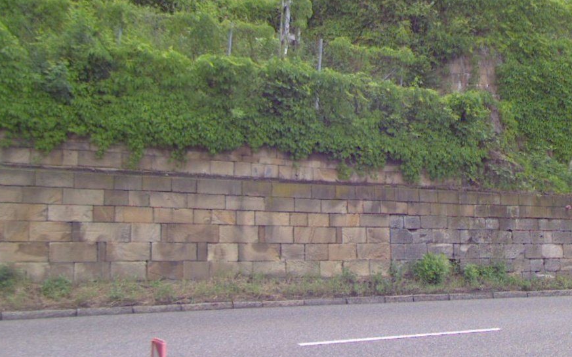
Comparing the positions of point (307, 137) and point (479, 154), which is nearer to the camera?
point (307, 137)

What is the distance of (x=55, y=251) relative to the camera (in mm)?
10282

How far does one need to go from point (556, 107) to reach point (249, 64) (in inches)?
350

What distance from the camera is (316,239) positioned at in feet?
39.3

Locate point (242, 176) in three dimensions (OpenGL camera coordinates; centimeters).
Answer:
(-75, 2, -1161)

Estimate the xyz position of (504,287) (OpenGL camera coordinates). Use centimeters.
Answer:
(440, -210, -1253)

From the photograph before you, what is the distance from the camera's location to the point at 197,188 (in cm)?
1125

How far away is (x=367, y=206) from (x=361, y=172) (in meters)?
0.80

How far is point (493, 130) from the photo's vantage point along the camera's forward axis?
15248mm

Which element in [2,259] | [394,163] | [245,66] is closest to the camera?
[2,259]

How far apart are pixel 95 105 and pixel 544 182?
33.0 feet

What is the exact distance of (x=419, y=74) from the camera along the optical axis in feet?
52.3

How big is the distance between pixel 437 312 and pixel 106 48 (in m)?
6.91

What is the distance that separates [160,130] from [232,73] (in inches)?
62.2

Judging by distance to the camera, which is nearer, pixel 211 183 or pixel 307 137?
pixel 211 183

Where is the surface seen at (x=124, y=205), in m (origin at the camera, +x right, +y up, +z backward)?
(-2.56, -0.43, -10.73)

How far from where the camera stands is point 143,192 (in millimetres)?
10892

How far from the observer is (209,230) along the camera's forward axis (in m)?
11.2

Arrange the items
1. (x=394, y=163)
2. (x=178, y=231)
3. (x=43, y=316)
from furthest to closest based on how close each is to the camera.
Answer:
1. (x=394, y=163)
2. (x=178, y=231)
3. (x=43, y=316)

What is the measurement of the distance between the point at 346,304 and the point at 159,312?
9.78ft

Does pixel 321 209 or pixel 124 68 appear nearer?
pixel 124 68

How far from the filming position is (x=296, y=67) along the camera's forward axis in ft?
40.2

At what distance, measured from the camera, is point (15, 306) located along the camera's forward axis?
9337mm
